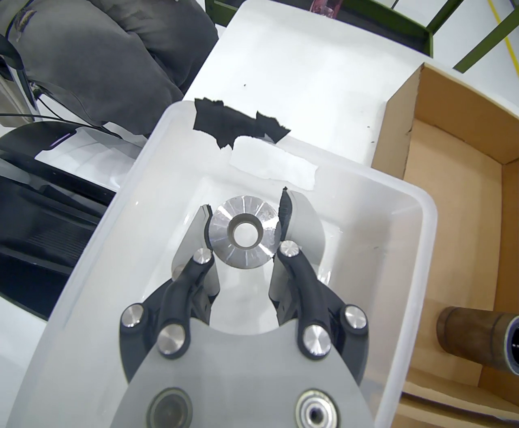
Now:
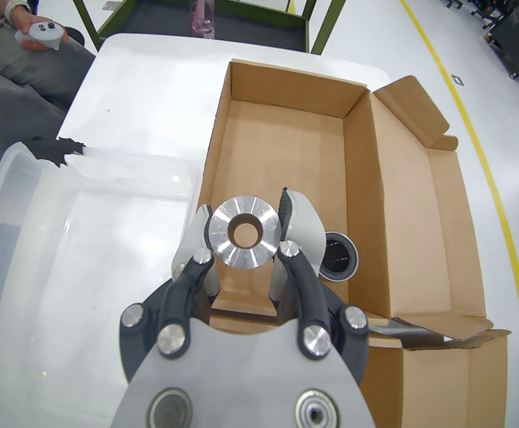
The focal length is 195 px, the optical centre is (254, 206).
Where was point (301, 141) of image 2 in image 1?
[461, 180]
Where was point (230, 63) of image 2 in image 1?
[421, 67]
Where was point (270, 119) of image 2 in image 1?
[429, 143]
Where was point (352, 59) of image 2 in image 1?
hidden
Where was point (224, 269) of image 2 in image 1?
hidden
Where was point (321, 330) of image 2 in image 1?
on the gripper
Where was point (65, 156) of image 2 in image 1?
[239, 137]
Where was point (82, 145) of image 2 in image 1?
[284, 132]
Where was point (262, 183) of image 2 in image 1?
hidden
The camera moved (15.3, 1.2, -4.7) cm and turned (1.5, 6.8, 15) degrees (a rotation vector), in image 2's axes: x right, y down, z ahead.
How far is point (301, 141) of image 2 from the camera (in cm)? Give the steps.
Match in image 1: (461, 180)
Lens distortion: too large to triangulate
Depth ≈ 31.8 cm
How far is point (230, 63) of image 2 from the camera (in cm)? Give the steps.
Match in image 1: (421, 67)
Lens distortion: too large to triangulate
Depth ≈ 27.4 cm
